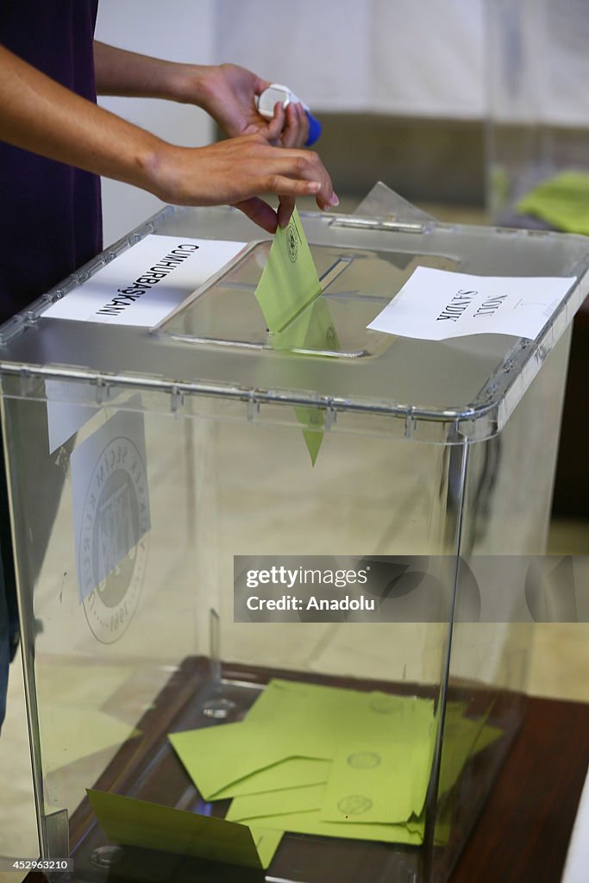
The spot at pixel x=278, y=707 is at a depth of 2.03 m.
The circular seal sticker seen at x=115, y=541 is at a depth of 1.75 m.
The yellow-green envelope inside box seen at x=183, y=832 is at a depth of 1.61 m.
The green envelope entering slot is at a depth of 1.65 m.
The spot at pixel x=529, y=582 is at a depth of 1.90 m.
